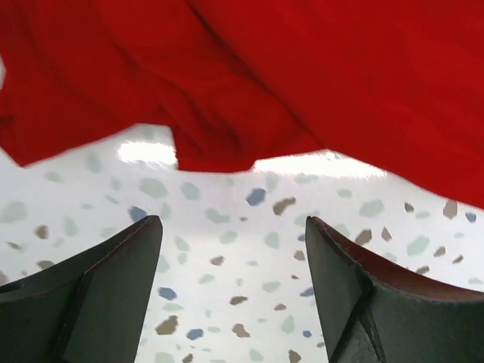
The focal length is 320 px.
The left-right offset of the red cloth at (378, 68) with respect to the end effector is 0.088 metres to the right.
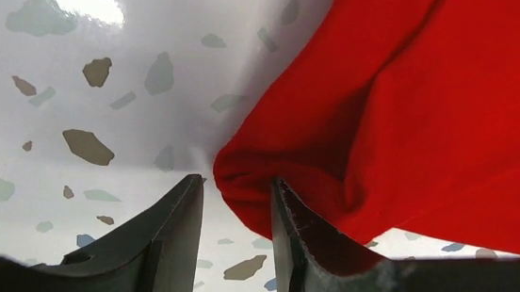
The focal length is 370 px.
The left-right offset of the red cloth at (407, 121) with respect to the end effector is 0.069 metres to the right.
